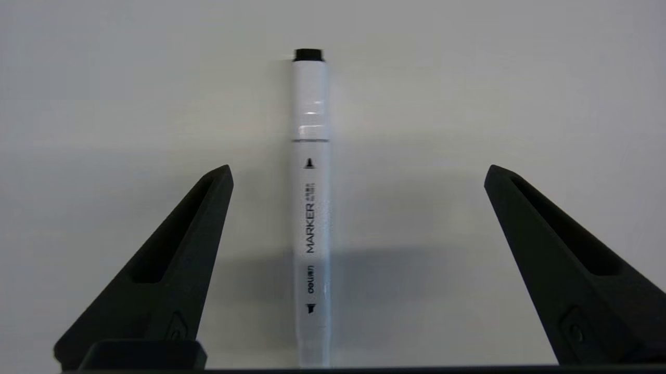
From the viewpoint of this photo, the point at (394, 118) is 15.7 centimetres away.
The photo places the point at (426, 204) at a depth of 16.2 centimetres.
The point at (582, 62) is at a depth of 16.0 centimetres.
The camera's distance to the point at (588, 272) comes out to 7.3 centimetres.
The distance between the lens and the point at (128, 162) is 15.1 centimetres.
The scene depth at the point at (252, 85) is 15.1 centimetres.
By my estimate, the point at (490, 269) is 16.6 centimetres from the camera.
